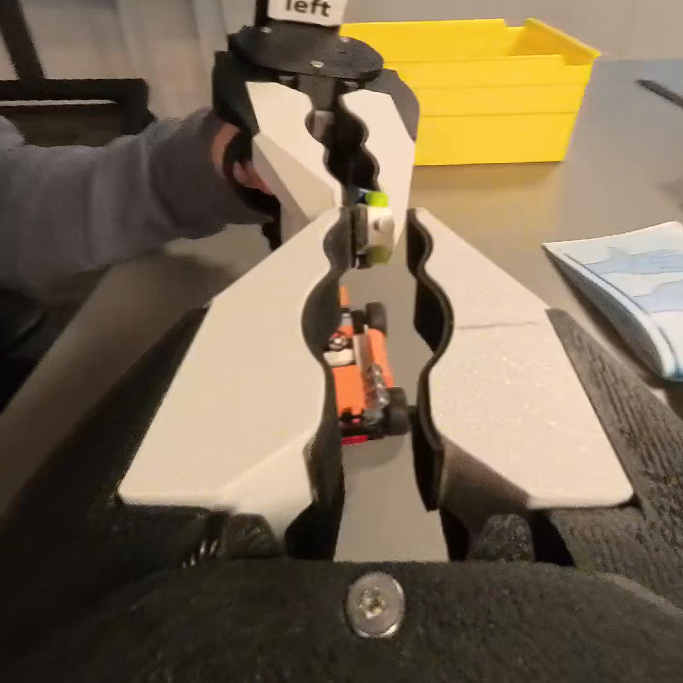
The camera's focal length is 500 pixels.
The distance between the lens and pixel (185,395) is 83 mm.
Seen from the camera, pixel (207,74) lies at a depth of 2569 mm.
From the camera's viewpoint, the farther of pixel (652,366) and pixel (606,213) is pixel (606,213).
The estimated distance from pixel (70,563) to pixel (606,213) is 413 mm.
